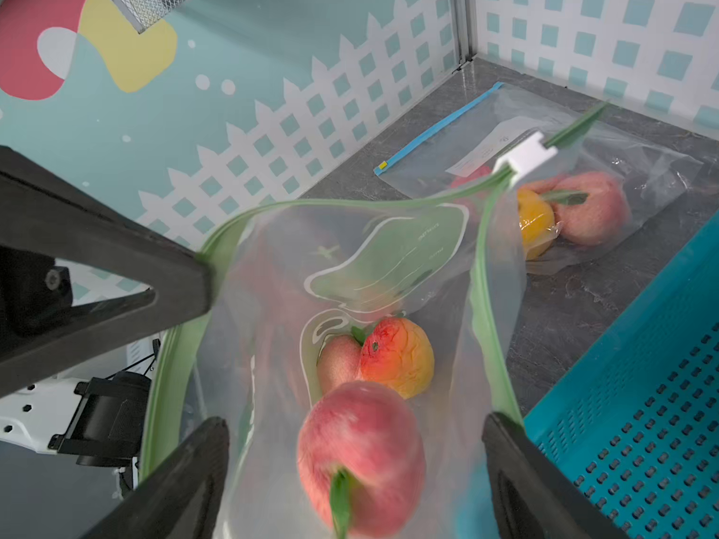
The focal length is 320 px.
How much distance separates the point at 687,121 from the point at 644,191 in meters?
0.108

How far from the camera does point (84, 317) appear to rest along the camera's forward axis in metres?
0.105

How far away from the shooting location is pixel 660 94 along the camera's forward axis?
0.444 meters

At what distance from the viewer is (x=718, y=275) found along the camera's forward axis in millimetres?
267

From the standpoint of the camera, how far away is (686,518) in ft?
0.811

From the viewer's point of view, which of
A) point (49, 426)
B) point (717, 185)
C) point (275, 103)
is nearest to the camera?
point (49, 426)

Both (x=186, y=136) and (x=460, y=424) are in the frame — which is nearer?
(x=460, y=424)

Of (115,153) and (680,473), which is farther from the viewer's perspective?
(115,153)

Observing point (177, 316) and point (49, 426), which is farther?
point (49, 426)

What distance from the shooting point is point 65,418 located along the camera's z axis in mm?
318

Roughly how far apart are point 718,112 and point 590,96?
140mm

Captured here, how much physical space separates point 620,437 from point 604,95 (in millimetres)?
427

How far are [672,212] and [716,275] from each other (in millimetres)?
123

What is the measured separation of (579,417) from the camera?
0.244 metres

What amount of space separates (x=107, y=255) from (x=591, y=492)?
36.6cm

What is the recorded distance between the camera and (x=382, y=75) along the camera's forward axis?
0.619m

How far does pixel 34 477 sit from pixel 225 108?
647 millimetres

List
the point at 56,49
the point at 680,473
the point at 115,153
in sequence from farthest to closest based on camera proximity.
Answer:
1. the point at 115,153
2. the point at 56,49
3. the point at 680,473

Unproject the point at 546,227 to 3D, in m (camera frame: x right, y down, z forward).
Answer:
(0.195, -0.041, 0.337)

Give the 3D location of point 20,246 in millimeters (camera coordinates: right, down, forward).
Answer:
(-88, -6, 81)

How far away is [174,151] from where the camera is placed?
0.510 meters

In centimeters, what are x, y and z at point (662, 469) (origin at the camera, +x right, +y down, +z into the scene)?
(24.3, 15.0, 26.4)

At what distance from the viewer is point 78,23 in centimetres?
37.6
